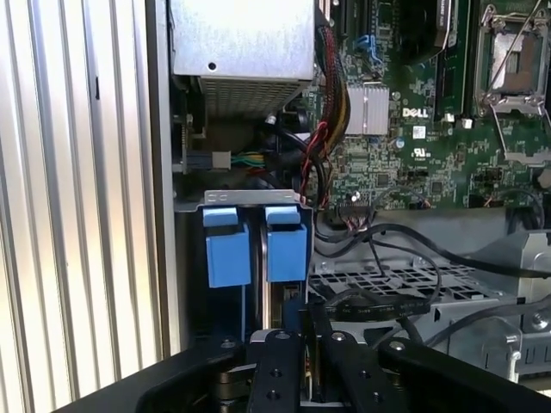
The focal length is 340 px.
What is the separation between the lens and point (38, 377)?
1.007ft

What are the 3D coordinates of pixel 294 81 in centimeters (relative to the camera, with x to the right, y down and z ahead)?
(0.9, -5.9, 15.5)

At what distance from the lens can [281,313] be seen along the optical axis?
0.18 meters

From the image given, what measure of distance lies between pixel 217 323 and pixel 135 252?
107 millimetres

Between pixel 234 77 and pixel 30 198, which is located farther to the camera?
pixel 30 198

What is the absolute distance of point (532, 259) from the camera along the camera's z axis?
26.7 centimetres

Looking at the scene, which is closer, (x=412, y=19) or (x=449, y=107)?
(x=412, y=19)

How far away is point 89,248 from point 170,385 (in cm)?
25.8

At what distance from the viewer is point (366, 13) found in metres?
0.30

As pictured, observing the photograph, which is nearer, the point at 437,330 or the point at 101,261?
the point at 437,330

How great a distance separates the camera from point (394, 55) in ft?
1.01

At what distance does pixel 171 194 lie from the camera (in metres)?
0.15

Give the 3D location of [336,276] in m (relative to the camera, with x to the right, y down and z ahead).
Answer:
(0.057, 0.061, 0.320)

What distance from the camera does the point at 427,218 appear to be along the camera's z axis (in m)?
0.35

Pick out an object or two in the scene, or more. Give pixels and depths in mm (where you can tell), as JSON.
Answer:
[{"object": "disk", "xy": [277, 305], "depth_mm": 182}, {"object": "perforated grey metal cage", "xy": [405, 285], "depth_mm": 300}, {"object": "black cable", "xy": [378, 299]}]

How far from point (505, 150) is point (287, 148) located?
8.43 inches

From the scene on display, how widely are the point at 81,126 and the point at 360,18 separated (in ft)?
0.85

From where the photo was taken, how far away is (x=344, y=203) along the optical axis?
0.32 metres
